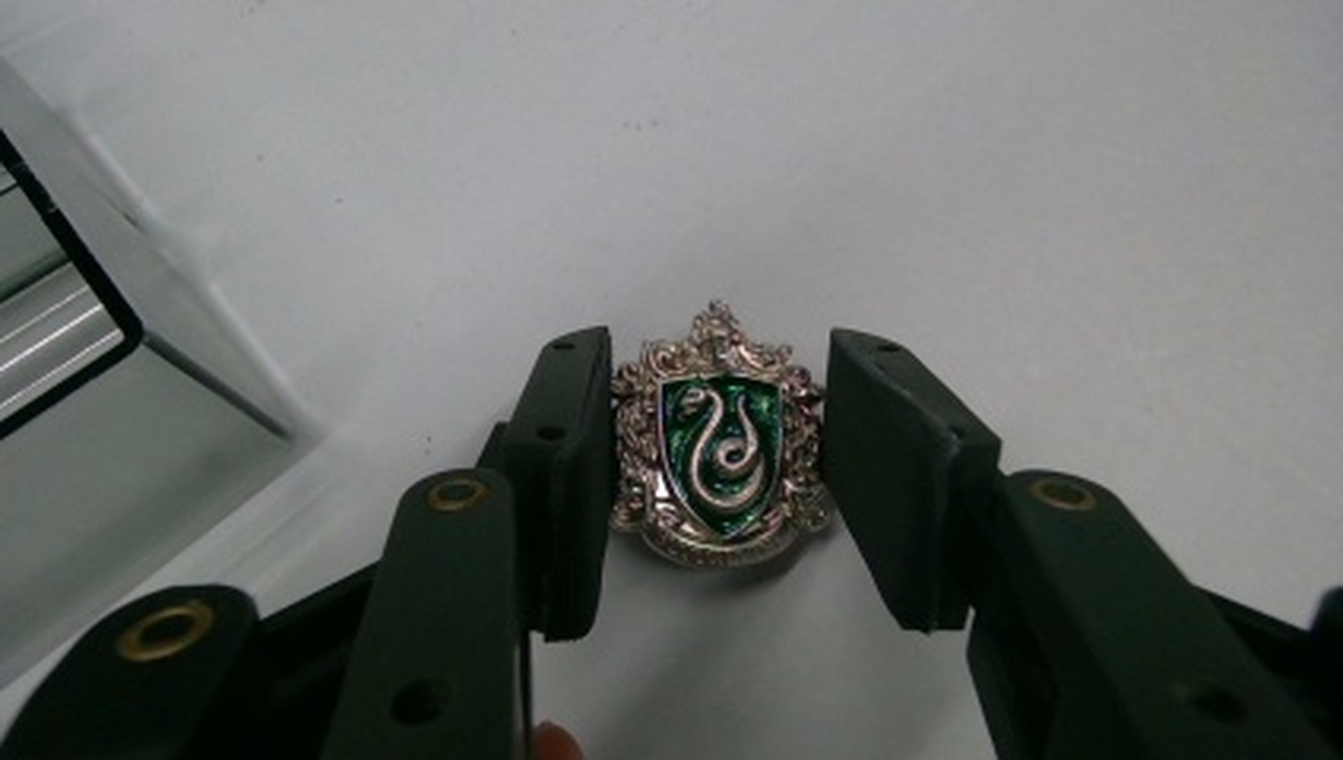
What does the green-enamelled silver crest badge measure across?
2.8 centimeters
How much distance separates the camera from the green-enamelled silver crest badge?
9.2 centimeters
